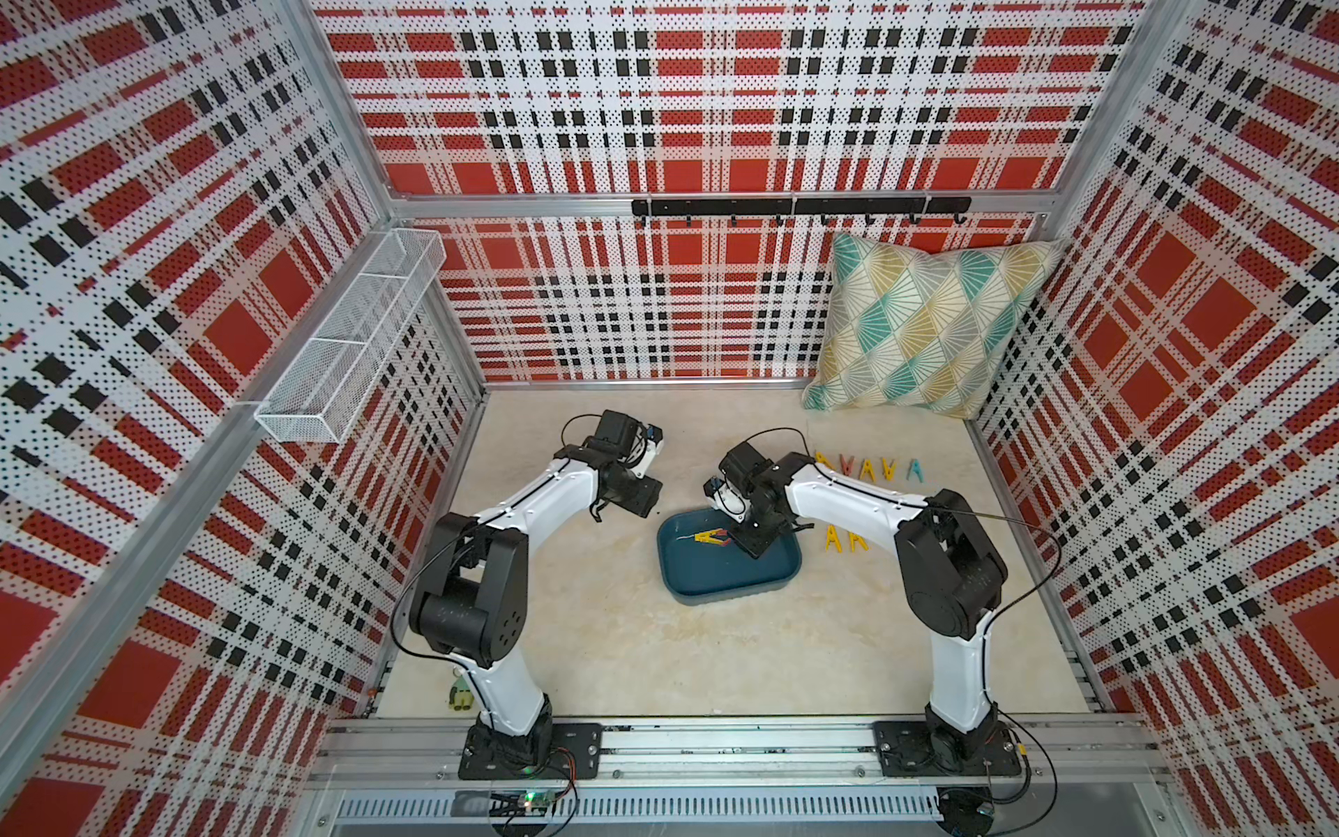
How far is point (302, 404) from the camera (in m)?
0.686
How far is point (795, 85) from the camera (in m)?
0.790
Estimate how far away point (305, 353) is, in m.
0.687
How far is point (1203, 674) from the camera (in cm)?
68.6
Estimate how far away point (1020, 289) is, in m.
0.926
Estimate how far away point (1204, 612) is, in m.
0.682
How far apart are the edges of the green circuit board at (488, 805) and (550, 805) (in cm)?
10.8
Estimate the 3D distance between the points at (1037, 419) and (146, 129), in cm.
136.7
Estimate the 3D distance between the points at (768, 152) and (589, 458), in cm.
60.1
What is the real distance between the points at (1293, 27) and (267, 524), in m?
1.370
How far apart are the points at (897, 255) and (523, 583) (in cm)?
82.3
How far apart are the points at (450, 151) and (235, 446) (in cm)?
57.1
